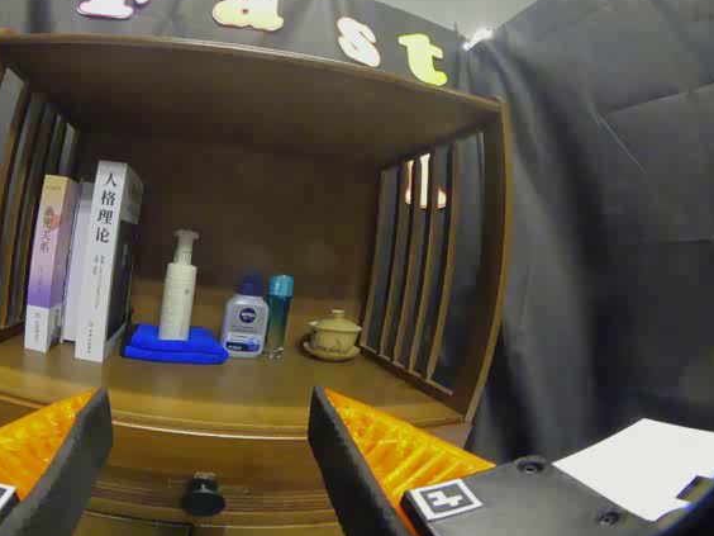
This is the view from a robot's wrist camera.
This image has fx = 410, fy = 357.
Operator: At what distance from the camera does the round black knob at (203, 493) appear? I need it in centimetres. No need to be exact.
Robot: approx. 28 centimetres
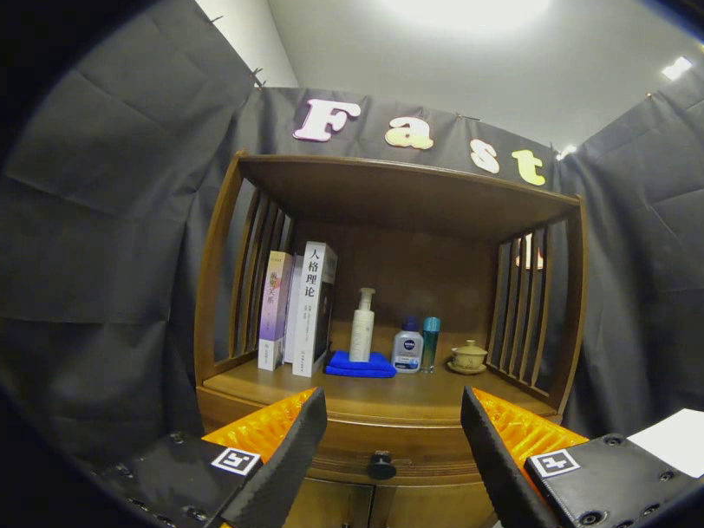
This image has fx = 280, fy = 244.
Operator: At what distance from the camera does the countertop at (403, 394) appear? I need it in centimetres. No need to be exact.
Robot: approx. 41 centimetres
